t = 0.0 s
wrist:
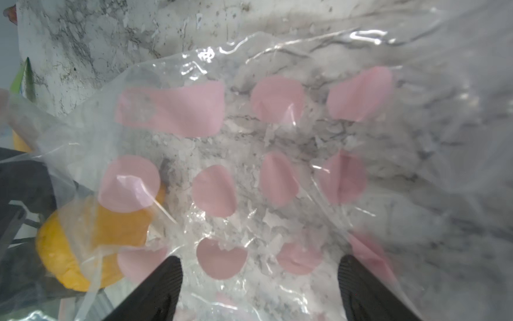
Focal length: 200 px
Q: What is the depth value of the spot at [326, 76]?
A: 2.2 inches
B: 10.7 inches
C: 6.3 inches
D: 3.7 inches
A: D
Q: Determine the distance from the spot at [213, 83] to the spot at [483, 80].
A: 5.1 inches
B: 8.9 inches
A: A
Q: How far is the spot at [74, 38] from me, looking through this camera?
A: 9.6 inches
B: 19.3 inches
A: A
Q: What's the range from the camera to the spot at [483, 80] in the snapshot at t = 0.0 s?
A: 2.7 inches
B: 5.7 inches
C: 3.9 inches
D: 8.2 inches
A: A
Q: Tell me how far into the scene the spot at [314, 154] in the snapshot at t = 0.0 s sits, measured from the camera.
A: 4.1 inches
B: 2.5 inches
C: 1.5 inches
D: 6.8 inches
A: A
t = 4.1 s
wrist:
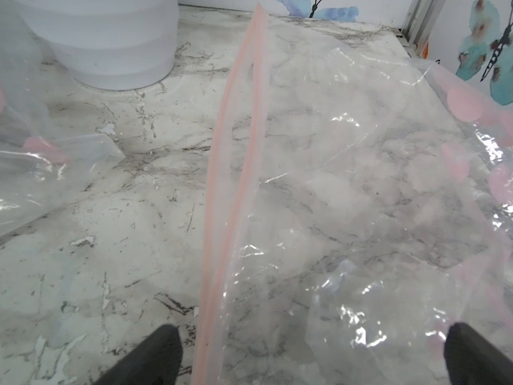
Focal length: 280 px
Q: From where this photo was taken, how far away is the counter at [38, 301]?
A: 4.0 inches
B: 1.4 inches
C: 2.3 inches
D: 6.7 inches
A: D
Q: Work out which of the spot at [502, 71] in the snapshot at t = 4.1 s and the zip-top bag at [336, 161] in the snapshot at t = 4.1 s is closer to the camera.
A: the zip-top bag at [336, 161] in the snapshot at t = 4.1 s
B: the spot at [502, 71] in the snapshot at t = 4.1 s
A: A
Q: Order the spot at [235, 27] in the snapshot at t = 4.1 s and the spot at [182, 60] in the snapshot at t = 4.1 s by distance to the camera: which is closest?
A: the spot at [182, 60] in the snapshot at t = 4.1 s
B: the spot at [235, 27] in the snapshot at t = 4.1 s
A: A
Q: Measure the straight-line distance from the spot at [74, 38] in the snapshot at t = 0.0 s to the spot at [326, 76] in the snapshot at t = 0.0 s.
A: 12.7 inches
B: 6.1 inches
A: A
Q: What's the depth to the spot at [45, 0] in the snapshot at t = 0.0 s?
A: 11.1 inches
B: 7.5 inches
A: A
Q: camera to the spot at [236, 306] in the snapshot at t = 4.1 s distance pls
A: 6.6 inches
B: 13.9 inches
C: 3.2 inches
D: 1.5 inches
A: A
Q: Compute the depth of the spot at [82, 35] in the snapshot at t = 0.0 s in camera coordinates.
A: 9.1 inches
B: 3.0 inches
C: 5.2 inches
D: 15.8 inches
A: A
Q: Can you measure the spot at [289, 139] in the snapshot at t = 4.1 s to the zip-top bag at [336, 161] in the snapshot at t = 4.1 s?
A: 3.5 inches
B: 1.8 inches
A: B
